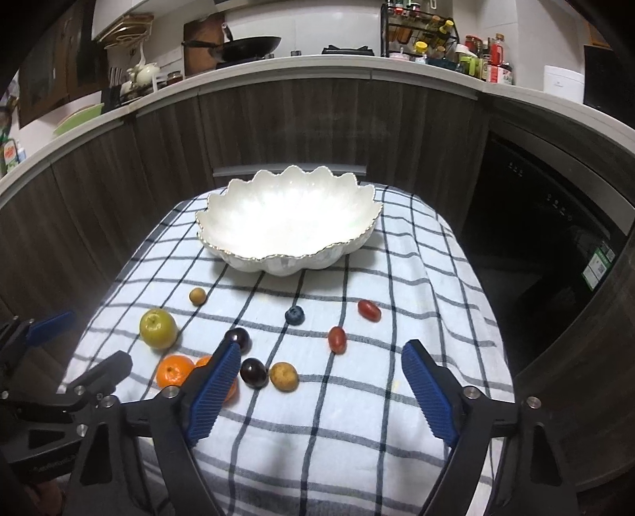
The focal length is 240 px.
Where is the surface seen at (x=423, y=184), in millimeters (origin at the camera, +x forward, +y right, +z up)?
(780, 362, 319)

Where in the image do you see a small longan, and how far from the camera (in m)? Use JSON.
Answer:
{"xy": [197, 296], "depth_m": 0.286}

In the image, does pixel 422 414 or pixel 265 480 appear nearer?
pixel 265 480

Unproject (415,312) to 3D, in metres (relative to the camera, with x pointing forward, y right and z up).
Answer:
(0.274, 0.111, -0.047)

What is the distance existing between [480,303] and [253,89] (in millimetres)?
839

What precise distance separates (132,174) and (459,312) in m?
1.21

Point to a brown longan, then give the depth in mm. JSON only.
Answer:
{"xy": [284, 376], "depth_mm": 207}

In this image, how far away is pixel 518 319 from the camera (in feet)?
1.56

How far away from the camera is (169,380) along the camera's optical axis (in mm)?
181

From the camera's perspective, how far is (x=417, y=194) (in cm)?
81.4

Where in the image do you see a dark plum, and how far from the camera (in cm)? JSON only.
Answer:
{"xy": [253, 372], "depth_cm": 20.9}

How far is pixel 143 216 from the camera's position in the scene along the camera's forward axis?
885mm

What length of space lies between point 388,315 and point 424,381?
0.637 ft

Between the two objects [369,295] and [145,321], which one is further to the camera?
[369,295]

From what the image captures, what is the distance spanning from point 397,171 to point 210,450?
87.2 cm

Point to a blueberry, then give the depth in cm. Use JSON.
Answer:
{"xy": [295, 315], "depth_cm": 26.8}

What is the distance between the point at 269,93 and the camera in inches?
24.28

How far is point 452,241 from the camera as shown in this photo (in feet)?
1.20

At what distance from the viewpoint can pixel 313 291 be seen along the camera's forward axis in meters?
0.31

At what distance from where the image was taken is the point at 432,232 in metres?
0.39

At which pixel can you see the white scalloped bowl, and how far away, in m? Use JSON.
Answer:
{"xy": [222, 216], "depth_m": 0.388}

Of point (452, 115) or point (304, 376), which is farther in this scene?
point (452, 115)
